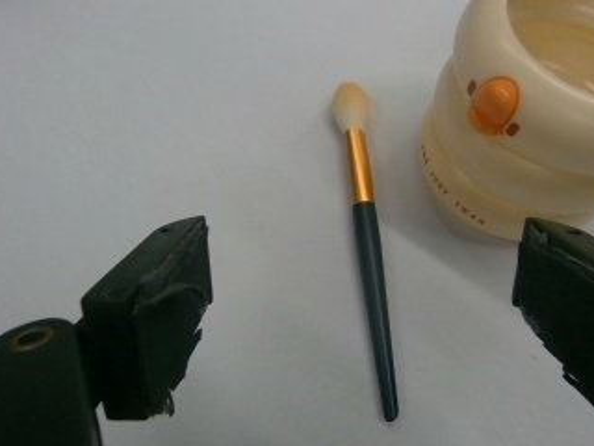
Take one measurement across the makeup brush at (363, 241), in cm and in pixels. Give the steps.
Real span ≈ 16.0 cm
Edge pixels: (349, 82), (375, 367)
Span in pixels = √((375 − 349)² + (367 − 82)²) = 286 px
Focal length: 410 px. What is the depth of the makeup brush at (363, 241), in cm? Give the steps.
Distance = focal length × real span ÷ span in pixels = 410 × 16.0 ÷ 286 = 22.9 cm
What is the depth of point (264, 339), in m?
0.196
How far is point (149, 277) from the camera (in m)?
0.071
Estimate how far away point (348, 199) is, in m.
0.227
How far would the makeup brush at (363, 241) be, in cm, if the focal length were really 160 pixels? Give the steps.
Distance = focal length × real span ÷ span in pixels = 160 × 16.0 ÷ 286 = 9.0 cm
